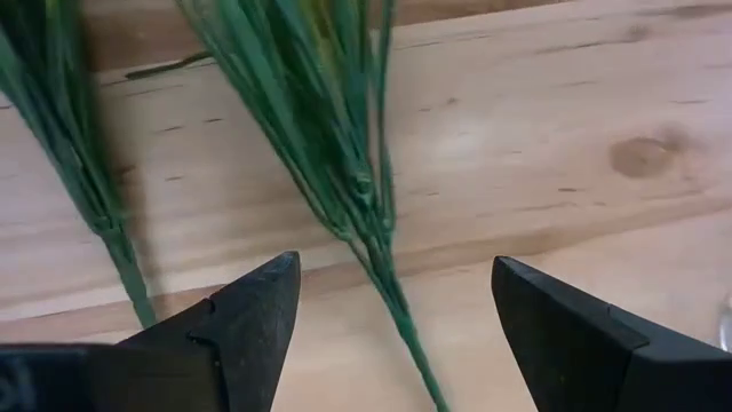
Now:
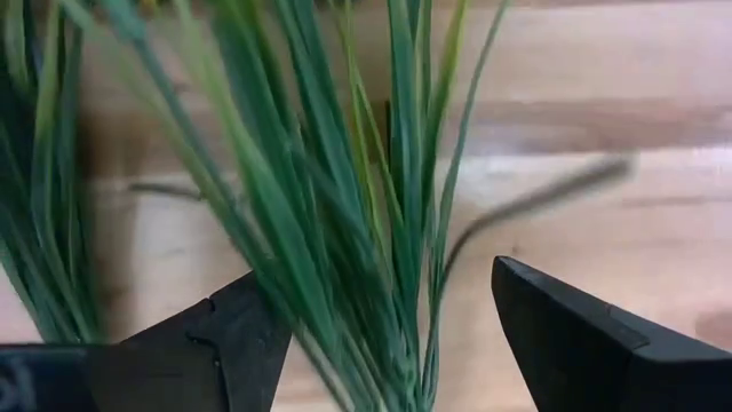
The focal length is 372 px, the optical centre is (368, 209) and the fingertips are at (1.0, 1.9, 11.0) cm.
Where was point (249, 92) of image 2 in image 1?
out of view
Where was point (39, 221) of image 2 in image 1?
[57, 90]
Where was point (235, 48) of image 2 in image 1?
out of view
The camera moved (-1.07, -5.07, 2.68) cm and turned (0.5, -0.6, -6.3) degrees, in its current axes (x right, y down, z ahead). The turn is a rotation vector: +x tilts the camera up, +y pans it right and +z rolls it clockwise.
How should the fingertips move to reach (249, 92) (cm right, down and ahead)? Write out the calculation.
Match in image 1: out of view, so can't triangulate
Depth ≈ 10.1 cm
Right of the camera = (x − centre x) × depth ÷ focal length = (249 − 368) × 10.1 ÷ 372 = -3.2 cm
Down from the camera = (y − centre y) × depth ÷ focal length = (92 − 209) × 10.1 ÷ 372 = -3.2 cm
From the fingertips = (right, down, depth) − fingertips = (-3.2, -3.2, 10.1) − (1.0, 1.9, 11.0) = (-4.2, -5.1, -0.9) cm
Between the fingers? no
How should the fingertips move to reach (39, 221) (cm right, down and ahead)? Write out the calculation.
Match in image 1: (57, 90)
Lens distortion: small
Corrected for the turn = (57, 90) rotated by (-0.5, 0.6, 6.3) degrees = (79, 62)
Shift in y = 62 − 221 = -159 px
Pixels from centre = 62 − 209 = -147 px
Depth = (focal length × move down − pixels from centre × move ahead) ÷ shift = (372 × (-5.07) − (-147) × 2.68) ÷ (-159) = (-1886.04 − (-393.96)) ÷ (-159) = -1492.08 ÷ (-159) = 9.4 cm
Right of the camera ≈ -8.5 cm
Down from the camera ≈ 0.3 cm
From the fingertips = (right, down, depth) − fingertips = (-8.5, 0.3, 9.4) − (1.0, 1.9, 11.0) = (-9.5, -1.6, -1.6) cm
Between the fingers? no
